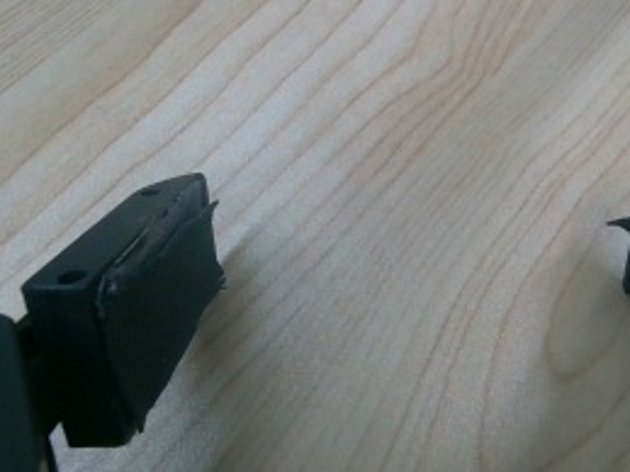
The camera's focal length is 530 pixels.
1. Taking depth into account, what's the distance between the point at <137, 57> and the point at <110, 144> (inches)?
Straight line: 0.9 inches.
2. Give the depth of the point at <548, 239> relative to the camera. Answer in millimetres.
Looks like 100 millimetres.
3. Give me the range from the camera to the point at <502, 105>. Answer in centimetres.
Somewhere near 11.2 centimetres.
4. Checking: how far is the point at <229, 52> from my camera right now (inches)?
Maybe 5.0 inches.
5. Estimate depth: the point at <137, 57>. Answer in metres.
0.129 metres, roughly.
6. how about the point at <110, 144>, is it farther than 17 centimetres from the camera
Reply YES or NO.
NO
